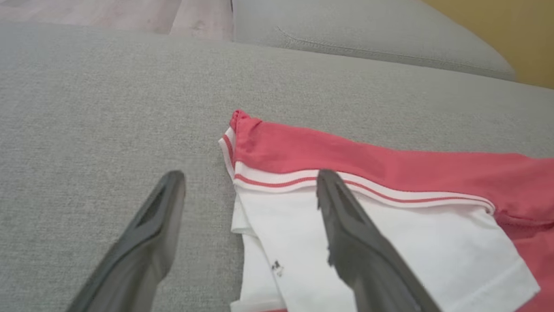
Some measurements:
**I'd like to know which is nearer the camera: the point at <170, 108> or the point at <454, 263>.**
point at <454, 263>

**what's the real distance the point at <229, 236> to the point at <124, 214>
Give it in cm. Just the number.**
6.1

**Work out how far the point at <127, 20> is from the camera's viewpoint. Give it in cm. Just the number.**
138.0

